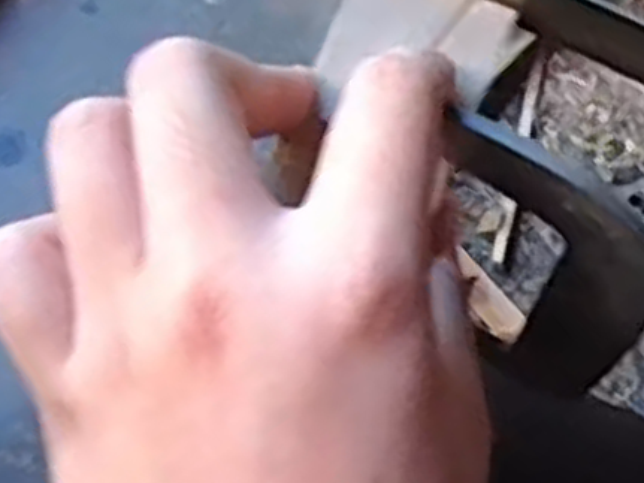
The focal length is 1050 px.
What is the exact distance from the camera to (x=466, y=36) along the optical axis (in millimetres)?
255

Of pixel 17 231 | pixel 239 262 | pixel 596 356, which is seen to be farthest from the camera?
pixel 596 356

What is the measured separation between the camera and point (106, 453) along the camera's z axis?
19.2 cm

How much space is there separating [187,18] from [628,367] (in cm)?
83.0

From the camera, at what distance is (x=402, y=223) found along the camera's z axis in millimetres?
185

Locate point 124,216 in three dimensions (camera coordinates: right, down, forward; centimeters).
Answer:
(-3.7, -0.5, 19.4)

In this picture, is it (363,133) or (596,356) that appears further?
(596,356)

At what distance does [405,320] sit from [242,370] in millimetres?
29

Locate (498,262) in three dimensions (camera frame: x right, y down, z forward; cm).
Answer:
(17.2, 2.0, 104.0)

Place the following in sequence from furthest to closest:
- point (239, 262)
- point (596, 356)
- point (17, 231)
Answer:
point (596, 356) > point (17, 231) > point (239, 262)

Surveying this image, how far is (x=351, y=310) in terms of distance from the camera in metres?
0.176

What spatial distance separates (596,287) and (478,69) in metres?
0.815

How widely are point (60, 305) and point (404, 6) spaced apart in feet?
0.378

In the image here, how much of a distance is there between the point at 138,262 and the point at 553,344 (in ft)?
2.790

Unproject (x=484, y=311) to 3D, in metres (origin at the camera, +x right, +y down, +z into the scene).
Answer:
(0.154, 0.066, 1.006)

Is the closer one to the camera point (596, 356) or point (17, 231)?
point (17, 231)

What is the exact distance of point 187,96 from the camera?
195 mm

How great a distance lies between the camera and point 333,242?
180 millimetres

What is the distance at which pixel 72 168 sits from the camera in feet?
0.658

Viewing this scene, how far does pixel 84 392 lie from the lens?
197 mm

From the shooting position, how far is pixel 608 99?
3.579 feet
